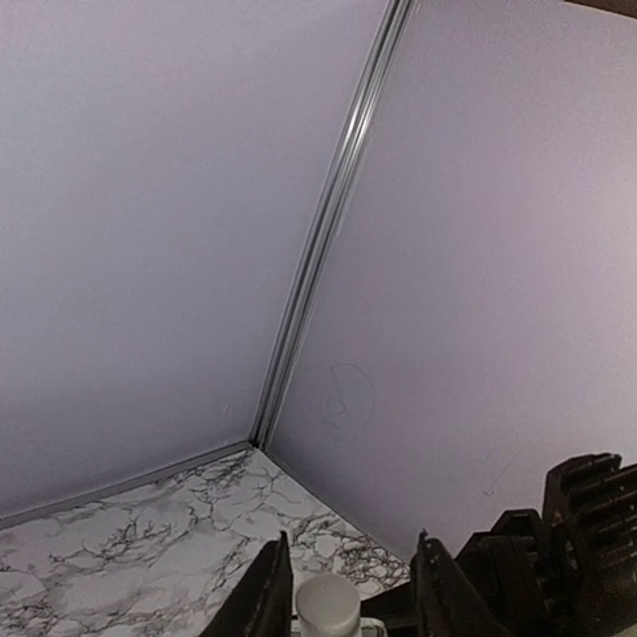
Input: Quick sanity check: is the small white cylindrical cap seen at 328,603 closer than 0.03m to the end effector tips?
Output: yes
